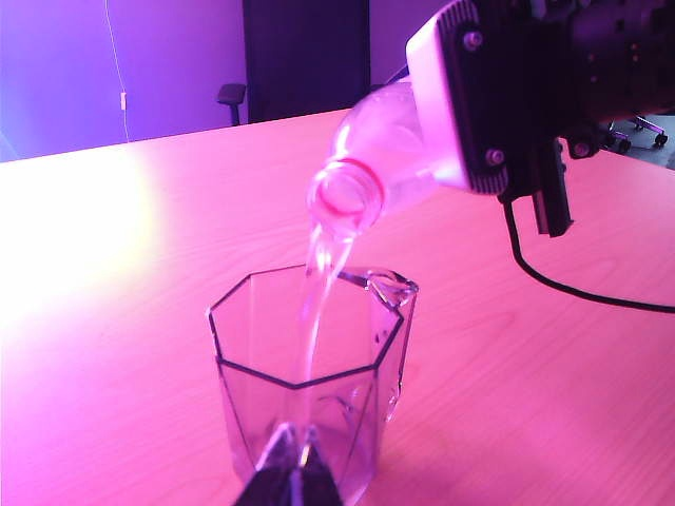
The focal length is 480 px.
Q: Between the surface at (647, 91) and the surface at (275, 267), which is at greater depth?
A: The surface at (275, 267).
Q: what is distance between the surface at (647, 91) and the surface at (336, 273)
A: 6.3 in.
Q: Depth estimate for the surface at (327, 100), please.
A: 70.0 in.
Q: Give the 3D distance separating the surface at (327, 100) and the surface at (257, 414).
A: 67.7 in.
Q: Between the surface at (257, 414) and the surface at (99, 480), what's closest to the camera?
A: The surface at (257, 414).
